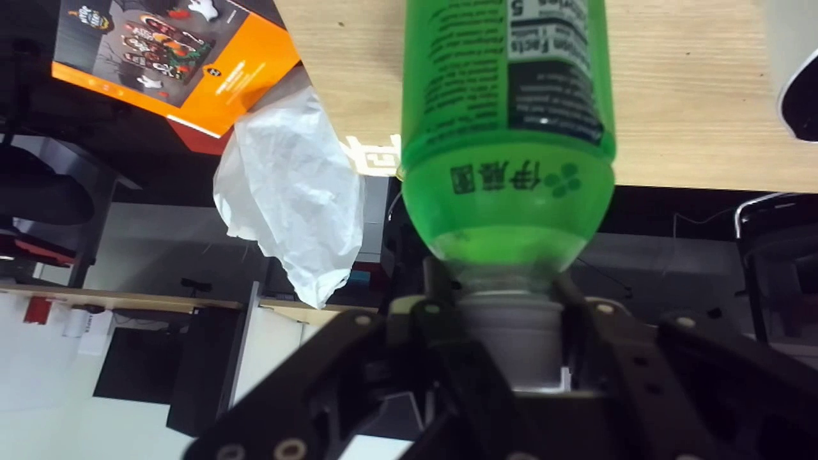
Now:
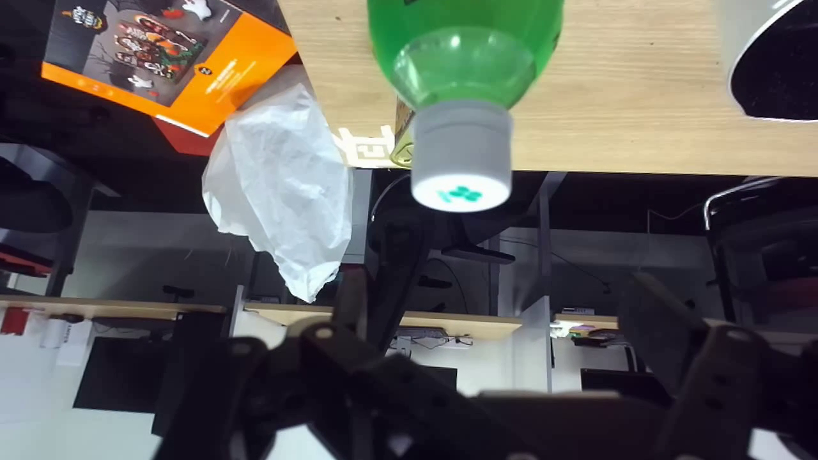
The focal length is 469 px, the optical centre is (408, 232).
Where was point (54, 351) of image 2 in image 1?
[75, 340]
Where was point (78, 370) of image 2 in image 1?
[99, 360]
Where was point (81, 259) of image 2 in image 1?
[103, 250]
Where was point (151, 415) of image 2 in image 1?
[166, 406]
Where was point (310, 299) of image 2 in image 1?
[320, 305]
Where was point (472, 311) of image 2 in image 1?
hidden
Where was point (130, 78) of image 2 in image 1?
[139, 78]
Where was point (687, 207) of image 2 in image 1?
[716, 211]
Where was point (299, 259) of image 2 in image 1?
[308, 266]
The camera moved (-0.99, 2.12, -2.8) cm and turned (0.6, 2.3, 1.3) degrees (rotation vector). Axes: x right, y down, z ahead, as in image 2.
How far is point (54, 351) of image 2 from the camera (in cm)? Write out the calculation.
In image 1: (75, 340)
Lens distortion: small
With the camera's turn undone = (75, 340) rotated by (-0.6, -2.3, -1.3) degrees = (48, 357)
Parallax in x = 48 - 54 = -6 px, too small to triangulate
Depth by eye ~ 248.4 cm
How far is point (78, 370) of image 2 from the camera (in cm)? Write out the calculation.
In image 1: (99, 360)
Lens distortion: small
With the camera's turn undone = (99, 360) rotated by (-0.6, -2.3, -1.3) degrees = (73, 376)
Parallax in y = 376 - 370 = 6 px, too small to triangulate
Depth by eye ~ 251.1 cm
